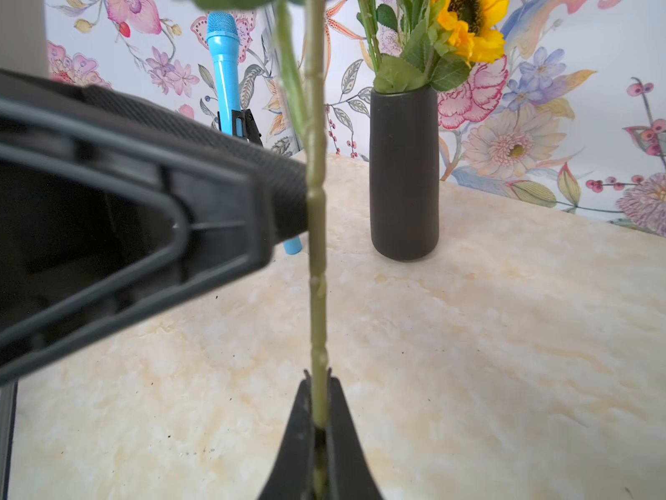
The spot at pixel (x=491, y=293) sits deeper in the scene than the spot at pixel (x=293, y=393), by 5 cm.
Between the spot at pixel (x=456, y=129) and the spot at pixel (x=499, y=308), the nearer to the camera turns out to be the spot at pixel (x=499, y=308).
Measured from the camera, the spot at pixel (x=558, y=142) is 41 cm away.
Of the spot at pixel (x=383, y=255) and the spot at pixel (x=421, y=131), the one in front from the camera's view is the spot at pixel (x=421, y=131).
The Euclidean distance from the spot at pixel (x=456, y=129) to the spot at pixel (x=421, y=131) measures 25 cm.
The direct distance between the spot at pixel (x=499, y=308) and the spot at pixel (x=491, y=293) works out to 2 cm.
